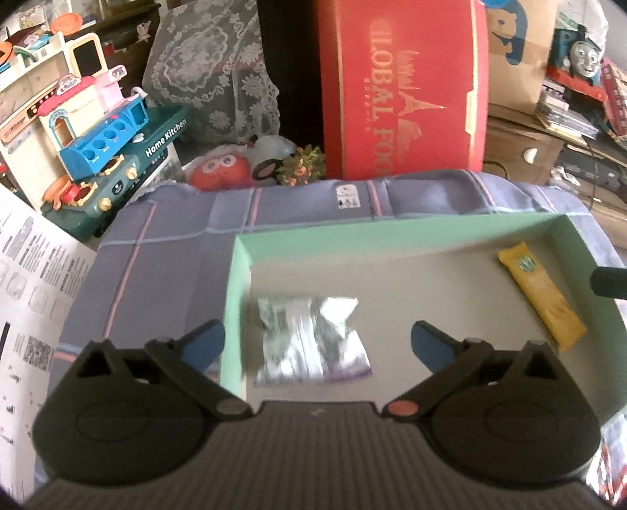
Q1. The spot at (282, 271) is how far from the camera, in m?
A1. 0.283

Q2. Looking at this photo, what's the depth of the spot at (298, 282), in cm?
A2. 27.7

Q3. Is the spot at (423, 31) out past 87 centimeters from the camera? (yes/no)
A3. no

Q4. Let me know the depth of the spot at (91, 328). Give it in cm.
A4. 25.5

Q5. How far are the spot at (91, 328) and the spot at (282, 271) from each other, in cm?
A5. 24.0

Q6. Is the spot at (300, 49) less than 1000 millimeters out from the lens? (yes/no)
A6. yes

